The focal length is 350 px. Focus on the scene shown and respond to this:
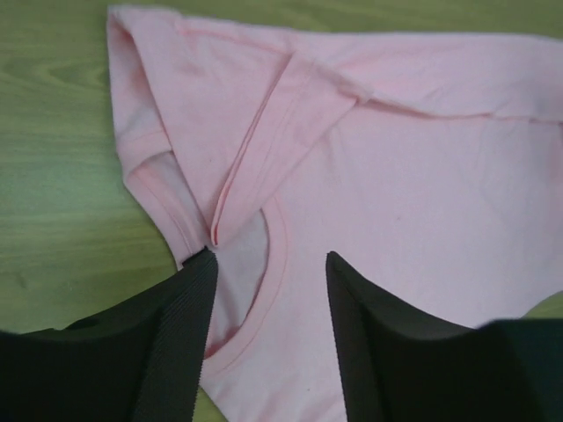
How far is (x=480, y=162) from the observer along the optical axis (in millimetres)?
398

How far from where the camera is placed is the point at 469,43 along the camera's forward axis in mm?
384

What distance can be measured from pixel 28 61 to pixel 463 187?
0.404 meters

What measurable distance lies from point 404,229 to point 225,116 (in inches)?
8.13

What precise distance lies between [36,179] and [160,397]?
19.1 cm

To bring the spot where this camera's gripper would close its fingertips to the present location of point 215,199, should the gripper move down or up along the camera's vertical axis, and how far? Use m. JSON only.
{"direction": "up", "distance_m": 0.029}

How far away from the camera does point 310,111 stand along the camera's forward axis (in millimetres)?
296

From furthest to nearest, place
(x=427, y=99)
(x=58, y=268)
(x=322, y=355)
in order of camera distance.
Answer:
(x=427, y=99), (x=322, y=355), (x=58, y=268)

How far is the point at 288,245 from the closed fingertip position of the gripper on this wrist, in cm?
14.1

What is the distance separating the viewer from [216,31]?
26.0cm

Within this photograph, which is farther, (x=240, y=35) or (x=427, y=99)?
(x=427, y=99)

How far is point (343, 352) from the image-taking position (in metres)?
0.112

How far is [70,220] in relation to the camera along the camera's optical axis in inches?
8.71

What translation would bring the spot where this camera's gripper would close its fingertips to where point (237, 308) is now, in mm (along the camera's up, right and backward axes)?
(-57, -31, -122)

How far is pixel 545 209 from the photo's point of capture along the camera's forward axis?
461 mm

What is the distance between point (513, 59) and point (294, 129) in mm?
326

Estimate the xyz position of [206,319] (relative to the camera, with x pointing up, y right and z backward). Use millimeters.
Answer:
(-39, -29, -129)

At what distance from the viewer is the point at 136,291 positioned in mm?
239

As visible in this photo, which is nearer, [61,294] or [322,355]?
[61,294]

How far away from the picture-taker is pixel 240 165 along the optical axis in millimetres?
268

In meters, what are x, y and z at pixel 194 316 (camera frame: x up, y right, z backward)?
(-0.033, -0.030, -0.115)

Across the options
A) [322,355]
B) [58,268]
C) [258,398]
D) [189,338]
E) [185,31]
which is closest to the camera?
[189,338]

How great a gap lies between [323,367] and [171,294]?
24.9 cm

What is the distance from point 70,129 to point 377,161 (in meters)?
0.253

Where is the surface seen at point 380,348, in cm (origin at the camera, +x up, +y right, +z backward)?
(-2.7, 1.9, -6.8)

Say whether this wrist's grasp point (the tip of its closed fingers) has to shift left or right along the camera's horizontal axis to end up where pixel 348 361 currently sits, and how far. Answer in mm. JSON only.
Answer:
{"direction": "right", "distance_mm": 25}

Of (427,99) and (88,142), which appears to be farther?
(427,99)
